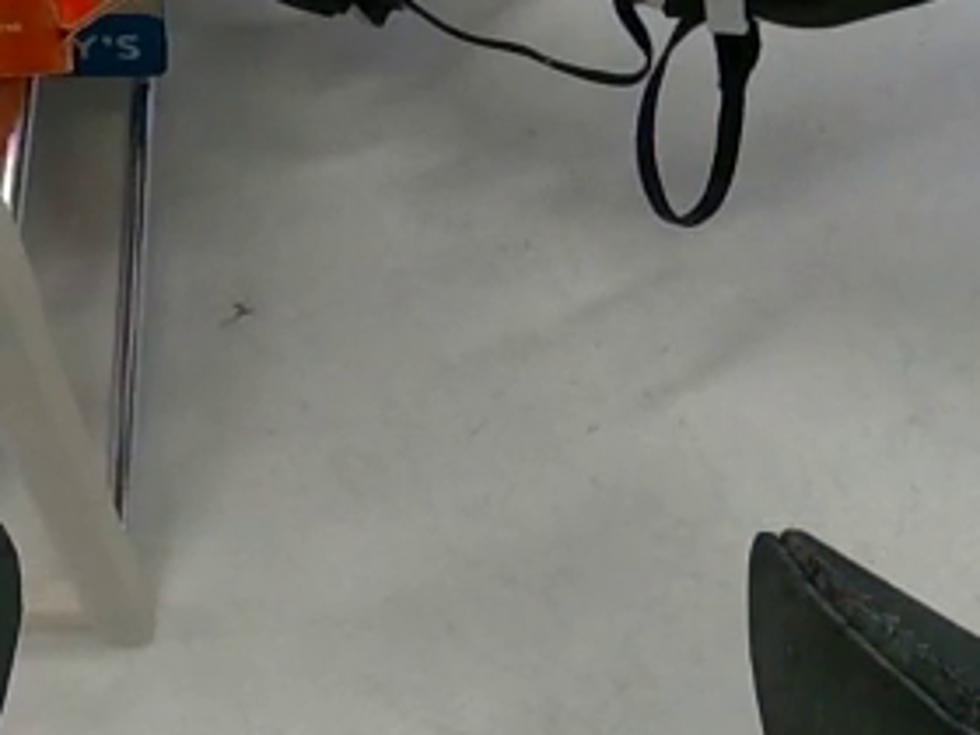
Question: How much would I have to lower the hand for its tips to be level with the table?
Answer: 27.8 centimetres.

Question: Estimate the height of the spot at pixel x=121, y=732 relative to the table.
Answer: 0.0 centimetres.

